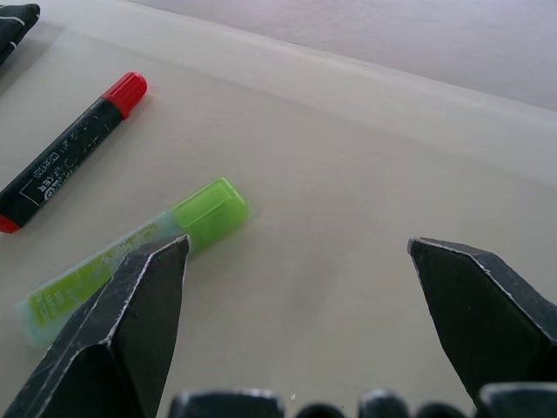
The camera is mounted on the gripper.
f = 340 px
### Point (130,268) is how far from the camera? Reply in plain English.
Roughly 2.8 inches.

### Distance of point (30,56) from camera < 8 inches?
no

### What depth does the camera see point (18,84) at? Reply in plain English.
9.8 inches.

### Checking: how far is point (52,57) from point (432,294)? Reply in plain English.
~12.2 inches

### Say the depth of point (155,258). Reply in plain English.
It's roughly 3.0 inches from the lens.

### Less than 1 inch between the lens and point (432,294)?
no

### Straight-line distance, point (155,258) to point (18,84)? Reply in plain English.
10.2 inches

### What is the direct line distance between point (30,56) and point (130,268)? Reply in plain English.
Around 11.2 inches.

